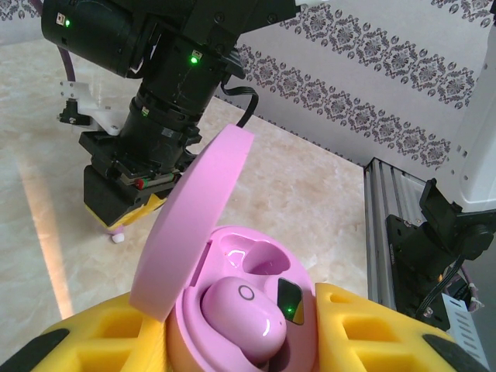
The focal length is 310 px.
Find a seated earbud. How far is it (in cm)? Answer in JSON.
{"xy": [238, 310], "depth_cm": 6.8}
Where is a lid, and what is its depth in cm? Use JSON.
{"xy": [194, 207], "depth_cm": 6.2}
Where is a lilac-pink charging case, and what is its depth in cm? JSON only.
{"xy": [188, 253], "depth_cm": 6.1}
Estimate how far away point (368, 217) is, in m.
0.53
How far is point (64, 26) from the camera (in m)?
0.20
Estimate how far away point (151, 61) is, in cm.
23.3
